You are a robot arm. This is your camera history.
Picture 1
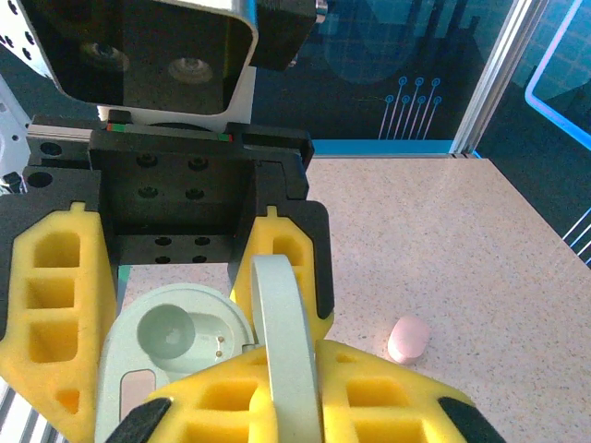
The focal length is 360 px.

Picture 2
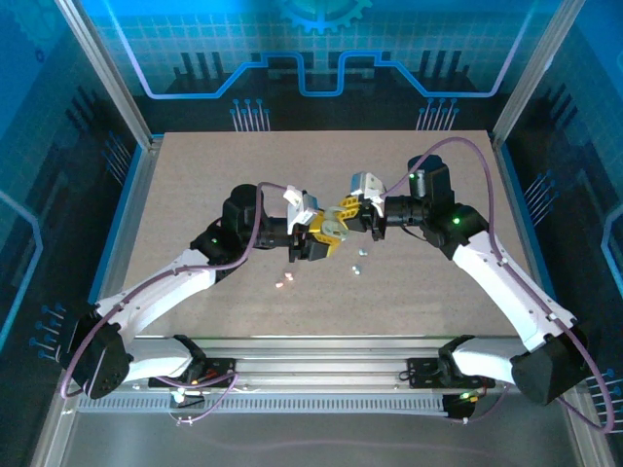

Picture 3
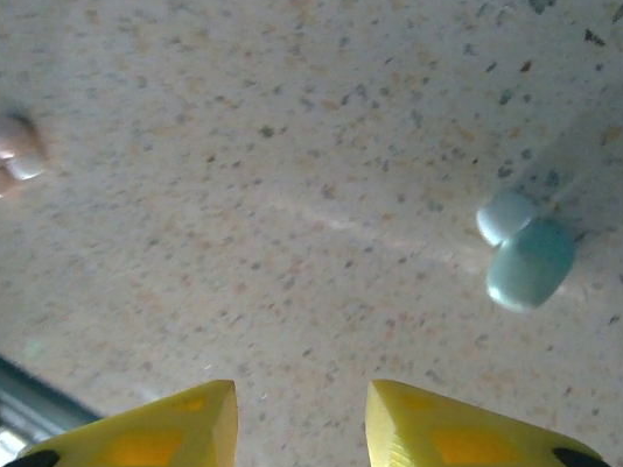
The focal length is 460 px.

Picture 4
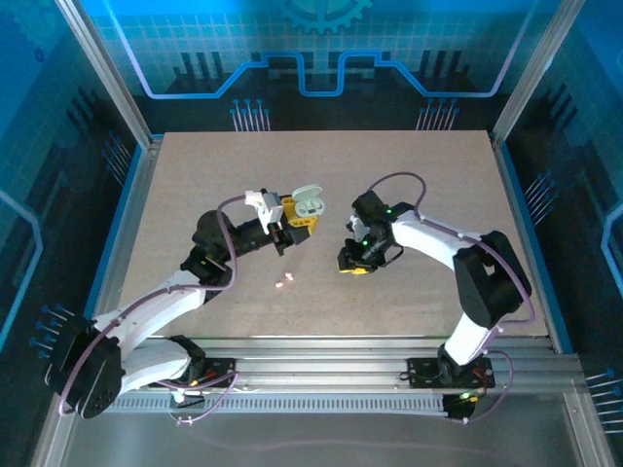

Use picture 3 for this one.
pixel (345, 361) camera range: 0.152m
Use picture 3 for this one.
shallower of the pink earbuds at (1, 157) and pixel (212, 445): pixel (212, 445)
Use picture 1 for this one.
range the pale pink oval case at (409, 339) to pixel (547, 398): 0.170m
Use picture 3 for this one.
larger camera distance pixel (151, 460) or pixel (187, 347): pixel (187, 347)
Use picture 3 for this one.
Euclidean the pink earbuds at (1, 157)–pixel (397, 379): 0.168m
